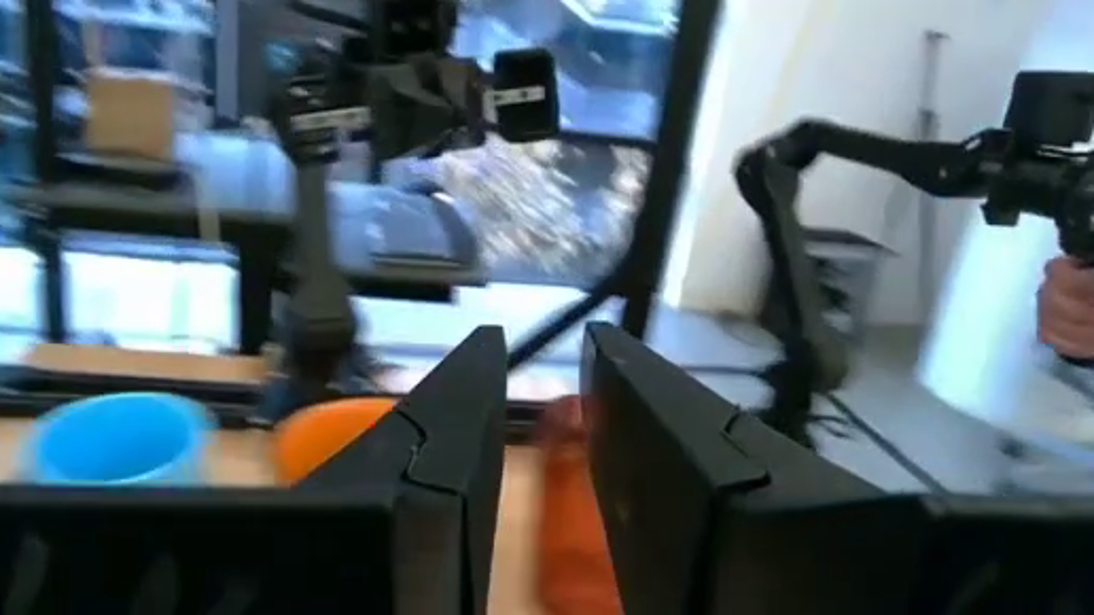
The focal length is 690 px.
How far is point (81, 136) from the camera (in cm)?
126.4
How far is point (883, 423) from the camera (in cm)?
264.3
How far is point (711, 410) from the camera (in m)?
0.076
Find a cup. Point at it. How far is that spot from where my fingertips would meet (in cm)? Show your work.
Where the fingertips would meet: pixel (546, 361), depth: about 11.0 cm
Cup: pixel (126, 437), depth: about 40.1 cm
Ahead = object depth - fingertip depth = 40.1 - 11.0 = 29.1 cm
Right of the fingertips: about -22.0 cm
Down from the fingertips: about 9.7 cm
Total distance = sqrt(ahead^2 + right^2 + down^2) = sqrt(29.1^2 + (-22.0)^2 + 9.7^2) = 37.7 cm
